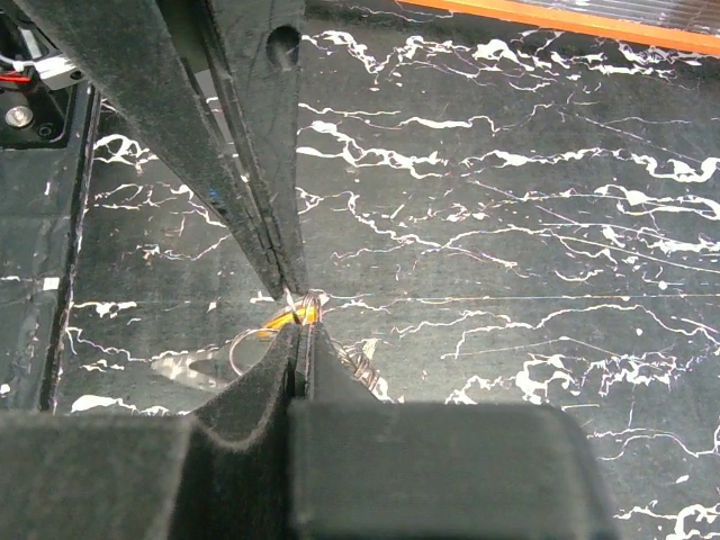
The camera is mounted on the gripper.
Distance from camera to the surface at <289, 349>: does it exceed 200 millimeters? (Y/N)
N

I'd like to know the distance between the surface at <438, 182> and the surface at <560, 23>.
~218 millimeters

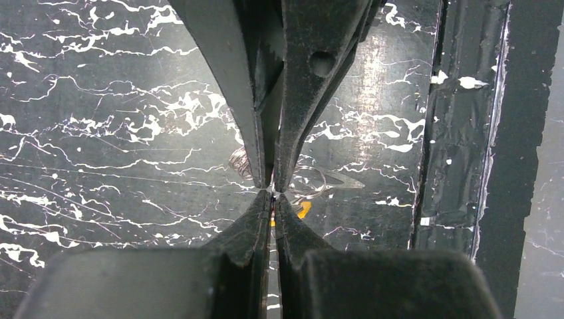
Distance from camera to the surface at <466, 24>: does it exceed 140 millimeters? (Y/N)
Y

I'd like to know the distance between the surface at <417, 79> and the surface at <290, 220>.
~290 millimeters

